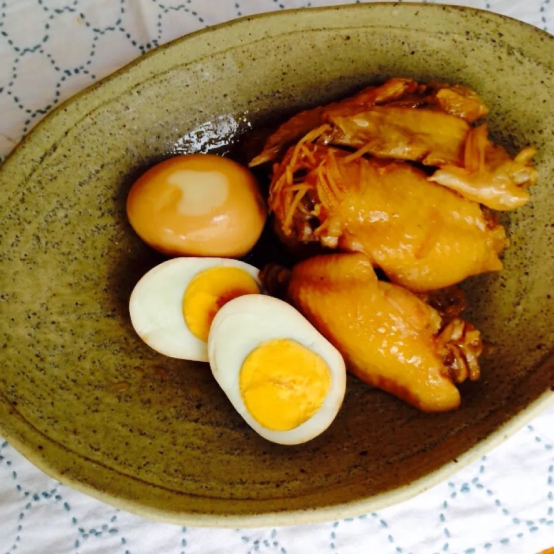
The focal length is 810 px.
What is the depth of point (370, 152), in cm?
28.8
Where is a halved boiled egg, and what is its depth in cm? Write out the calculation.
Position in the image: (276, 369)
Edge pixels: (226, 304), (323, 430)
Size in the image = sqrt((323 - 226)**2 + (430 - 304)**2) = 159 px
Actual size ~ 5.5 cm
Distance = focal length * actual size / size in the image = 810 * 5.5 / 159 = 28.0 cm
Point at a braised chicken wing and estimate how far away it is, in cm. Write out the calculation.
Position in the image: (384, 216)
Edge pixels: (273, 176), (500, 262)
Size in the image = sqrt((500 - 273)**2 + (262 - 176)**2) = 243 px
Actual size ~ 8.5 cm
Distance = focal length * actual size / size in the image = 810 * 8.5 / 243 = 28.3 cm
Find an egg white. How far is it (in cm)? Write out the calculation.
Position in the image: (261, 330)
Edge pixels: (224, 306), (330, 423)
Size in the image = sqrt((330 - 224)**2 + (423 - 306)**2) = 158 px
Actual size ~ 5.6 cm
Distance = focal length * actual size / size in the image = 810 * 5.6 / 158 = 28.7 cm
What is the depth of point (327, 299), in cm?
28.3
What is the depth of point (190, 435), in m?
0.288
